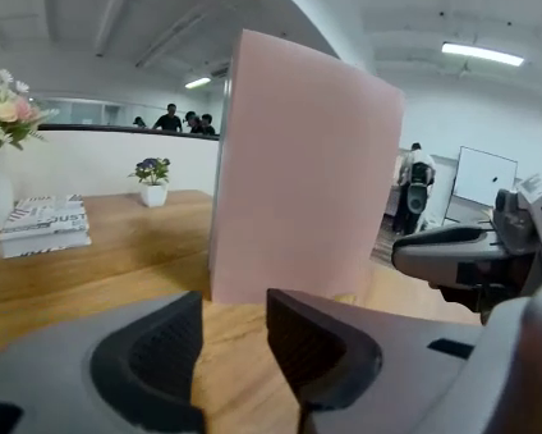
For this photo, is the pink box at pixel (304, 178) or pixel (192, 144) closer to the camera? The pink box at pixel (304, 178)
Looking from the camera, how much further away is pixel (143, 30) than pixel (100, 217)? Approx. 198.2 cm
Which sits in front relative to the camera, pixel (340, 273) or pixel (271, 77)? Pixel (271, 77)
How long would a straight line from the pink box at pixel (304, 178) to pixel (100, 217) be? Approx. 47.6 cm
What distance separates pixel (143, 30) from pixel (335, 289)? Approx. 518.1 cm
